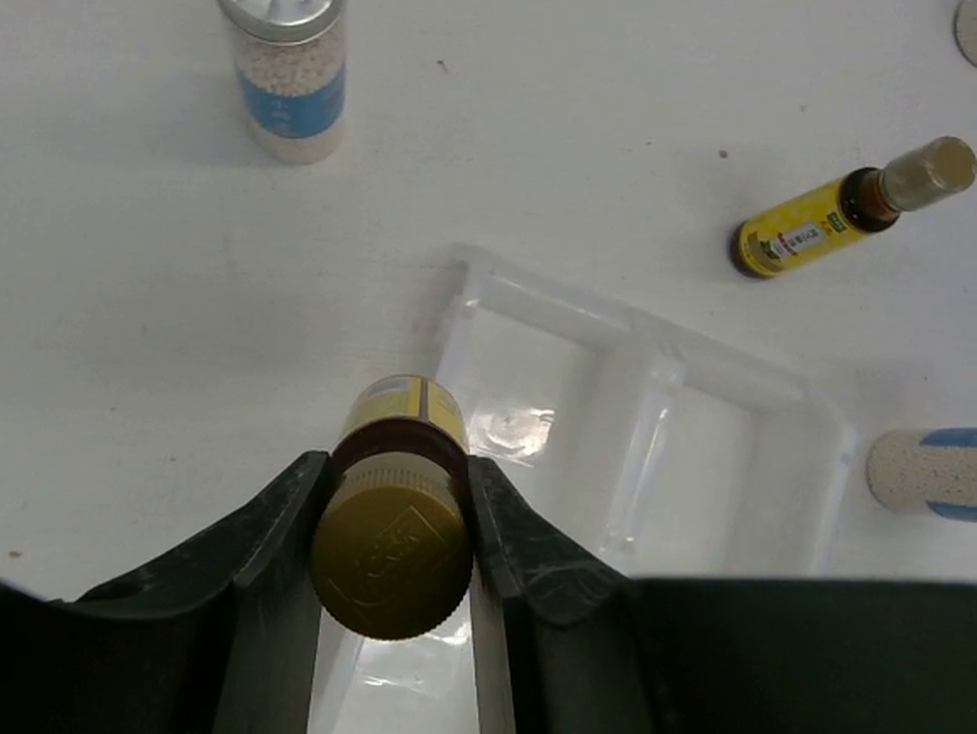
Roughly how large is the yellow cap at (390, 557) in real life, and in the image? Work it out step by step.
Real size ≈ 3.1 cm
Opposite edges: (366, 459), (410, 637)
Size in the image = √((410 - 366)² + (637 - 459)²) = 183 px
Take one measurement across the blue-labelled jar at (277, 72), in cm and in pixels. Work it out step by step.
Real size ≈ 5.4 cm
Opposite edges: (237, 72), (343, 72)
Size in the image = 343 - 237 = 106 px
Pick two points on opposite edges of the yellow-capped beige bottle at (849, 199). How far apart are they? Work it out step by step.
Real size ≈ 3.4 cm
Opposite edges: (840, 179), (866, 236)
Size in the image = √((866 - 840)² + (236 - 179)²) = 63 px
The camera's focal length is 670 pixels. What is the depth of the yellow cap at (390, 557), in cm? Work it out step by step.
Depth = focal length × real size / size in the image = 670 × 3.1 / 183 = 11.3 cm
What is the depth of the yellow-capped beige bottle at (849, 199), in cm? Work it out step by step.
Depth = focal length × real size / size in the image = 670 × 3.4 / 63 = 36.2 cm
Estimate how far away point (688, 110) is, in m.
0.463
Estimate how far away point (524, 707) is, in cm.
6.2
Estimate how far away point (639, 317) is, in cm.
40.9
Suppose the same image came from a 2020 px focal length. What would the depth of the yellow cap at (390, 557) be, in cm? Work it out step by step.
Depth = focal length × real size / size in the image = 2020 × 3.1 / 183 = 34.2 cm
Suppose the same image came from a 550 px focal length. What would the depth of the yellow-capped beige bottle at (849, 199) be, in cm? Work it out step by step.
Depth = focal length × real size / size in the image = 550 × 3.4 / 63 = 29.7 cm
